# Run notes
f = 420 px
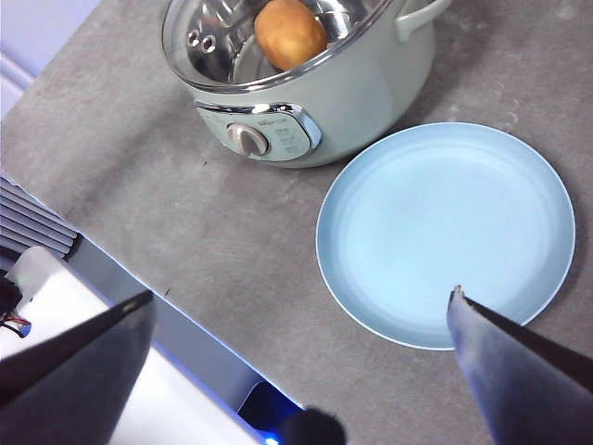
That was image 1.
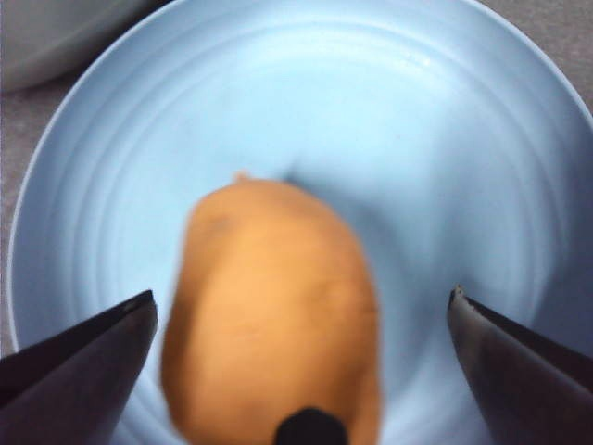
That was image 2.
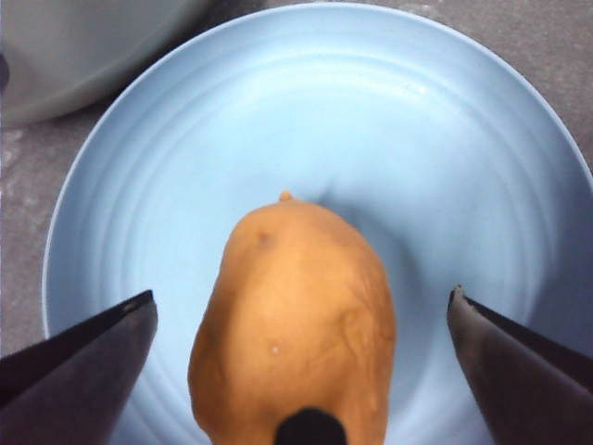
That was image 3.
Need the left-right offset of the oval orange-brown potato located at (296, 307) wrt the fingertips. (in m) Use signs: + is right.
-0.002

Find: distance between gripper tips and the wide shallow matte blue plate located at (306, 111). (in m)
0.089

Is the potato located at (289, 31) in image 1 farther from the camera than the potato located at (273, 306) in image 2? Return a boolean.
true

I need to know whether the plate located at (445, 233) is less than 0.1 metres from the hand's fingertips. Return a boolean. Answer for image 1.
false

